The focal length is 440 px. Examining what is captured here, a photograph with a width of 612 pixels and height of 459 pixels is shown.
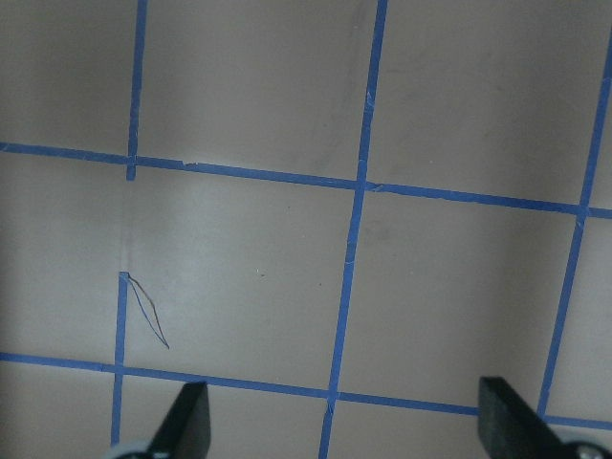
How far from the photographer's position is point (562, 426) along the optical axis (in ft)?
1.67

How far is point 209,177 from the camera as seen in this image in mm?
479

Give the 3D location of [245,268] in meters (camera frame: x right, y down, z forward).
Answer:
(-0.069, 0.043, 0.493)

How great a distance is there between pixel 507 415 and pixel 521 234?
0.40m

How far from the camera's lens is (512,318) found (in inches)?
19.43

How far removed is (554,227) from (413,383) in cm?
23.2

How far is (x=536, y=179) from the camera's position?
471 mm

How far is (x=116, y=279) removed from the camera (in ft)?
1.63

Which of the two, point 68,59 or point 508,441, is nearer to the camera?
point 508,441

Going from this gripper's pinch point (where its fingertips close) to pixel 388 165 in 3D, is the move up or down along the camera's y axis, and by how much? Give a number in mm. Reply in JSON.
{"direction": "up", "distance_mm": 125}

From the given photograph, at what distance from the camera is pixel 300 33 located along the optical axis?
17.98 inches

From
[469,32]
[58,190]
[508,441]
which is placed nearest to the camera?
[508,441]

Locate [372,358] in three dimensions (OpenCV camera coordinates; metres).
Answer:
(0.073, 0.146, 0.504)

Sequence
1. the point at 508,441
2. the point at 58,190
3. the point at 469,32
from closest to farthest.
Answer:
the point at 508,441, the point at 469,32, the point at 58,190

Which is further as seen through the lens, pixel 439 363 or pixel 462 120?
pixel 439 363

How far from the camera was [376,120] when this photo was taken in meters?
0.47

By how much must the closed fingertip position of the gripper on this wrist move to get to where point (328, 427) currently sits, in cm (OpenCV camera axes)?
(1.2, 17.3, 35.7)

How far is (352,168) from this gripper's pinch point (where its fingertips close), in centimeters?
33.9

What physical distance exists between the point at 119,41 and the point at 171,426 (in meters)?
0.46

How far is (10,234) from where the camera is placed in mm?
494

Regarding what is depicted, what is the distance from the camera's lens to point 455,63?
0.46 m

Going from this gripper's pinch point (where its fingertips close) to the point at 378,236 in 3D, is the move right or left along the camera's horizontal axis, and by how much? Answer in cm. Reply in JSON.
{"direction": "right", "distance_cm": 6.5}

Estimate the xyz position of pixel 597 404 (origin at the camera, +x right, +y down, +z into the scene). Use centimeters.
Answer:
(33.1, 20.1, 50.6)

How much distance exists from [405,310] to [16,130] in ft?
1.53

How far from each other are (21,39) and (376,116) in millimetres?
382

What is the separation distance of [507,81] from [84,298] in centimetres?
51.5

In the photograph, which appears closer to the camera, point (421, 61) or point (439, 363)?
point (421, 61)
